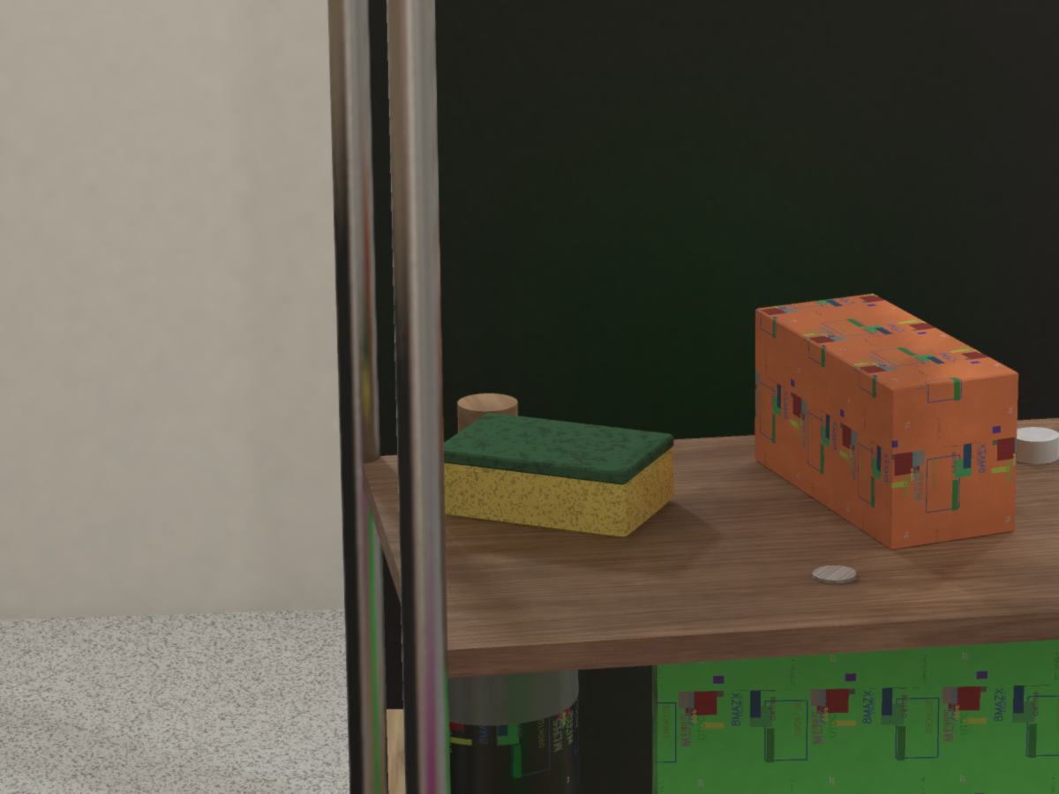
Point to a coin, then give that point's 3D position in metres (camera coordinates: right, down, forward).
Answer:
(834, 574), at (0.133, 0.078, 1.791)

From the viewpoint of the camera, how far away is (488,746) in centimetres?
206.1

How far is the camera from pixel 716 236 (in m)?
2.533

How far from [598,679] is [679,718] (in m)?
0.388

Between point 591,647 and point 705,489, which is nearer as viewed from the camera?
point 591,647

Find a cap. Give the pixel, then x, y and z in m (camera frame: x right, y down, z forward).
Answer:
[1037, 445], at (0.240, 0.023, 1.937)

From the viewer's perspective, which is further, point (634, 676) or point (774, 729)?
point (634, 676)

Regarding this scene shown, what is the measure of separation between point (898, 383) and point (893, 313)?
0.111 meters

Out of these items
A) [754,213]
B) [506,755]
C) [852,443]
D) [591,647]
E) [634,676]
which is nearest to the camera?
[591,647]

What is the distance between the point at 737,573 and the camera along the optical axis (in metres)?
1.800

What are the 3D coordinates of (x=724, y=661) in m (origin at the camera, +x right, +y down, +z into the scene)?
(0.086, 0.116, 1.807)

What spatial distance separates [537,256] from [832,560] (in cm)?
74.9

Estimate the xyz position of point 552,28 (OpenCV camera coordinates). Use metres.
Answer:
(0.014, -0.224, 2.493)

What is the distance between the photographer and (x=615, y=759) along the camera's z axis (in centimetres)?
222.7

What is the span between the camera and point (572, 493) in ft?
6.058

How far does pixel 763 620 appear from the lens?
1.743 m

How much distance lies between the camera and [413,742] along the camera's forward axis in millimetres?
1717

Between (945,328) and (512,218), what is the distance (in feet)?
0.914

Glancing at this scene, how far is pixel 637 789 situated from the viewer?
2.239 meters
